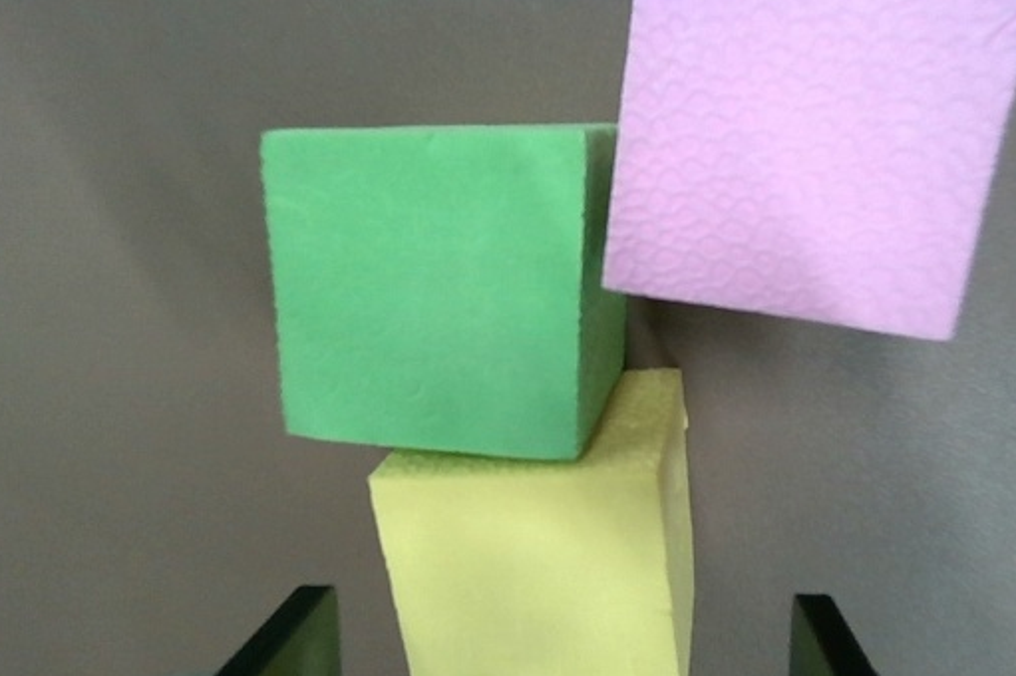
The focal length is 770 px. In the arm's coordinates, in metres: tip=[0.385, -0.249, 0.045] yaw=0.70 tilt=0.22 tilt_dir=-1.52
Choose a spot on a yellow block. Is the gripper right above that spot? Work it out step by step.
Yellow block: pixel (539, 581)
Where the gripper would land: (566, 631)
Error right in the image ~ -0.002 m
Error up in the image ~ 0.019 m
Image right, in the arm's axes = (cos(yaw), sin(yaw)) = (cos(0.70), sin(0.70)) = (0.765, 0.644)
Image up, in the arm's axes = (-sin(yaw), cos(yaw)) = (-0.644, 0.765)
Move = error right * image right + error up * image up = -0.002 * (0.765, 0.644) + 0.019 * (-0.644, 0.765) = (-0.014, 0.013) m
Target = tip + move = (0.385, -0.249) + (-0.014, 0.013) = (0.371, -0.236) m
Length of the move = sqrt((-0.014)**2 + 0.013**2) = 0.019 m
Lined up (within 0.02 m)? 0.019 < 0.02, so yes
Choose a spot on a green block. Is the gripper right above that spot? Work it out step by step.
Green block: pixel (440, 293)
Where the gripper would land: (566, 631)
Error right in the image ~ -0.021 m
Error up in the image ~ 0.075 m
Image right, in the arm's axes = (cos(yaw), sin(yaw)) = (cos(0.70), sin(0.70)) = (0.765, 0.644)
Image up, in the arm's axes = (-sin(yaw), cos(yaw)) = (-0.644, 0.765)
Move = error right * image right + error up * image up = -0.021 * (0.765, 0.644) + 0.075 * (-0.644, 0.765) = (-0.064, 0.044) m
Target = tip + move = (0.385, -0.249) + (-0.064, 0.044) = (0.321, -0.205) m
Length of the move = sqrt((-0.064)**2 + 0.044**2) = 0.078 m
Lined up (within 0.02 m)? 0.078 >= 0.02, so no
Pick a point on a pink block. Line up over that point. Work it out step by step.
Pink block: pixel (818, 124)
Where the gripper would land: (566, 631)
Error right in the image ~ 0.046 m
Error up in the image ~ 0.104 m
Image right, in the arm's axes = (cos(yaw), sin(yaw)) = (cos(0.70), sin(0.70)) = (0.765, 0.644)
Image up, in the arm's axes = (-sin(yaw), cos(yaw)) = (-0.644, 0.765)
Move = error right * image right + error up * image up = 0.046 * (0.765, 0.644) + 0.104 * (-0.644, 0.765) = (-0.032, 0.109) m
Target = tip + move = (0.385, -0.249) + (-0.032, 0.109) = (0.353, -0.140) m
Length of the move = sqrt((-0.032)**2 + 0.109**2) = 0.114 m
Lined up before moving (within 0.02 m)? 0.114 >= 0.02, so no
